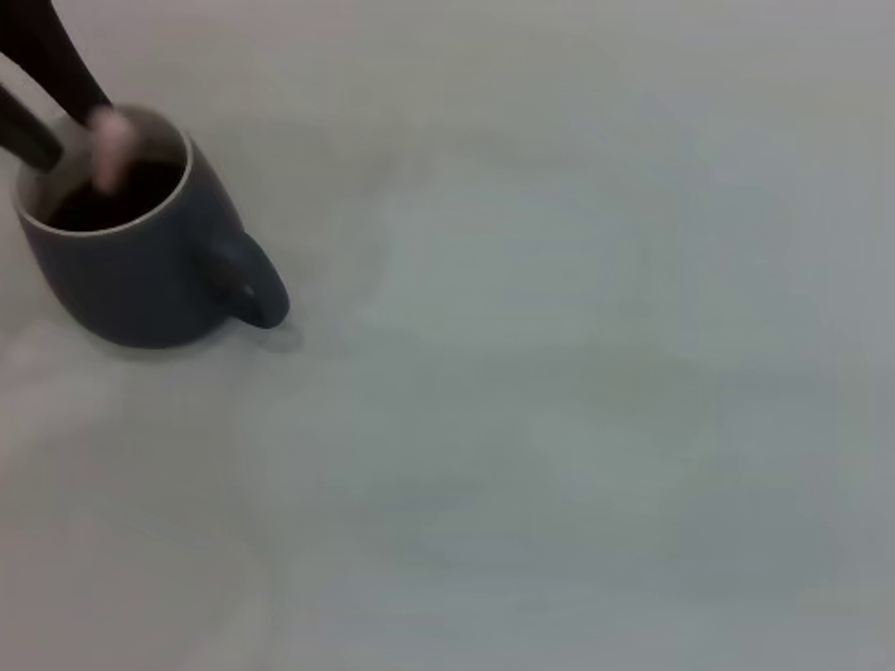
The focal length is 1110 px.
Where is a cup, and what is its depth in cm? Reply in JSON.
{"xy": [151, 280], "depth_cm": 52.4}
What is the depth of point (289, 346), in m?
0.578
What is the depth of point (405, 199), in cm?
62.5
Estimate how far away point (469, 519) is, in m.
0.531
